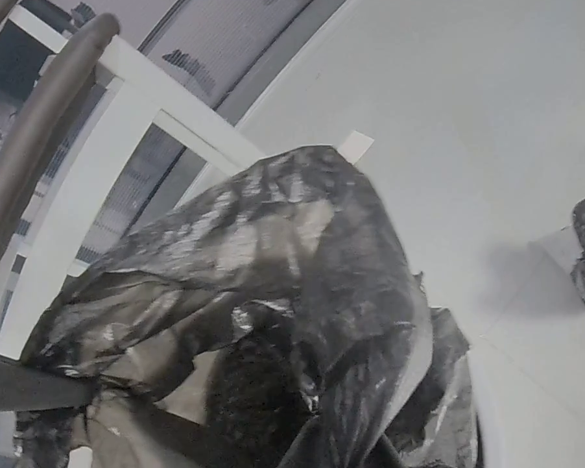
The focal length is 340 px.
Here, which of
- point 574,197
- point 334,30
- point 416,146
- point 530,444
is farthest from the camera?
point 334,30

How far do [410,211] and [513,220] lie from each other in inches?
6.04

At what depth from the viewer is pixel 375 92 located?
2.161 feet

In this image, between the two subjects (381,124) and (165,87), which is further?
(381,124)

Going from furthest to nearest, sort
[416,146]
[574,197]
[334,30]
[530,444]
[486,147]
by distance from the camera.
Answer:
[334,30]
[416,146]
[486,147]
[574,197]
[530,444]

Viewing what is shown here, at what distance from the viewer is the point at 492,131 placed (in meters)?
0.442

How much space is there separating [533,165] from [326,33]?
2.570 ft

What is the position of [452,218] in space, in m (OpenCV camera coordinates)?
(0.221, -0.022, 0.434)

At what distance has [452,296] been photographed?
39.1 centimetres

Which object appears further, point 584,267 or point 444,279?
point 444,279

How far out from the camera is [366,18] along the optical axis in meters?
0.824

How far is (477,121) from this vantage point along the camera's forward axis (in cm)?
46.7

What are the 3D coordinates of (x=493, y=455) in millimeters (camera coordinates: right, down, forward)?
(88, 101, 117)

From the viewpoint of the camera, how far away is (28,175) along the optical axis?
22.7 cm

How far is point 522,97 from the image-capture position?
426mm

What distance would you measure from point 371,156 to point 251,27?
2.190 ft

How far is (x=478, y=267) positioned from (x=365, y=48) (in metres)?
0.627

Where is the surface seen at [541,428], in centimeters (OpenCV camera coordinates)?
(25.4, 20.4, 26.0)

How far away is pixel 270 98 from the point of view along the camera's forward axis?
95.4 cm

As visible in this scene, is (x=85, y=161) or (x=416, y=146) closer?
(x=85, y=161)

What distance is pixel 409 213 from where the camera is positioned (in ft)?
1.591

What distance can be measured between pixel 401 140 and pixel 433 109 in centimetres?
8.1

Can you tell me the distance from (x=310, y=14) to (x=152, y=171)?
688 millimetres
